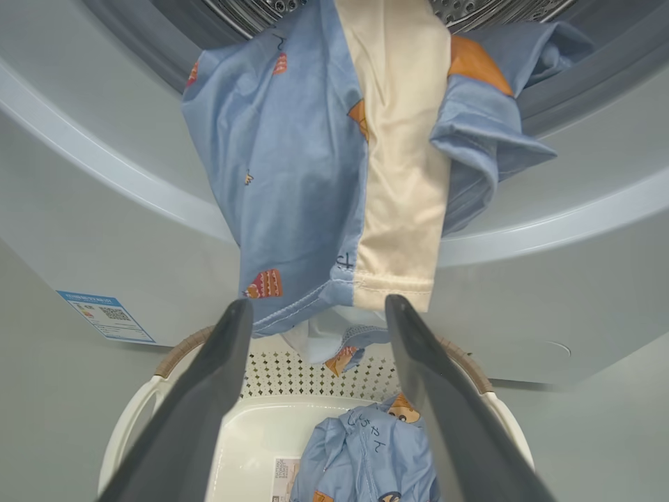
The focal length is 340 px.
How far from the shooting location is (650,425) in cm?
46.6

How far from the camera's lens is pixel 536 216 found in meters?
0.24

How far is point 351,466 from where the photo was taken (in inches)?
11.69

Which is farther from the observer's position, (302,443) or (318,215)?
(302,443)

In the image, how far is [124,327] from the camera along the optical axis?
1.164 ft

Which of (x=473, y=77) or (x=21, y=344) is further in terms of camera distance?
(x=21, y=344)

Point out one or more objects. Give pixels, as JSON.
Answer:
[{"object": "drum", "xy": [245, 10]}]

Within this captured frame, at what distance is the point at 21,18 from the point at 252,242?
161 mm

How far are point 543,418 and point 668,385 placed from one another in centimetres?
23.7

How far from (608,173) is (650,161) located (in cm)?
2.1

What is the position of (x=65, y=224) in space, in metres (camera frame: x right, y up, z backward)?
(-0.199, 0.020, -0.238)

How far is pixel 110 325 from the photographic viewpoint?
1.167ft

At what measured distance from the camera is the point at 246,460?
0.34 metres

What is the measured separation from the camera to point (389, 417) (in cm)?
32.2

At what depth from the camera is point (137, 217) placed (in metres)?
0.23

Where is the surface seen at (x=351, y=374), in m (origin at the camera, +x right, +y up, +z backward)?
(0.018, -0.134, -0.367)

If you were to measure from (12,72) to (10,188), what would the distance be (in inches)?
3.34
